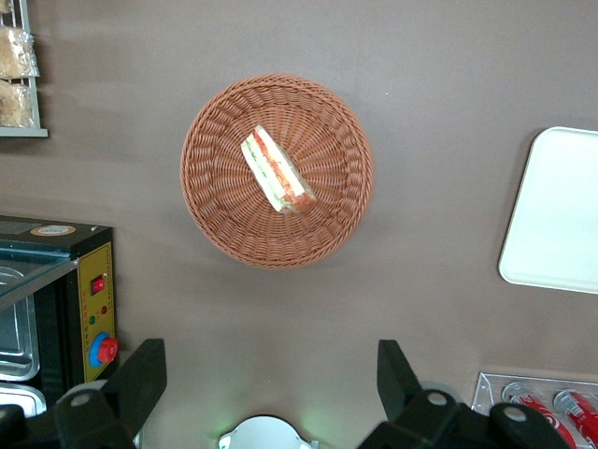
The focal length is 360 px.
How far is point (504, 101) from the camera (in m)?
0.562
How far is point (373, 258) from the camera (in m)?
0.634
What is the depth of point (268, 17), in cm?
54.3
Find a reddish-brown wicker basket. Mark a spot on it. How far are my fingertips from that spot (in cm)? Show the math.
Where the fingertips would meet: pixel (274, 345), depth ≈ 16.3 cm
Reddish-brown wicker basket: pixel (310, 122), depth ≈ 56.5 cm
Ahead = object depth − fingertip depth = 56.5 − 16.3 = 40.2 cm
Right of the fingertips ≈ 2.6 cm
Down from the fingertips ≈ -22.0 cm
Distance = √(ahead² + right² + down²) = √(40.2² + 2.6² + (-22.0)²) = 45.9 cm
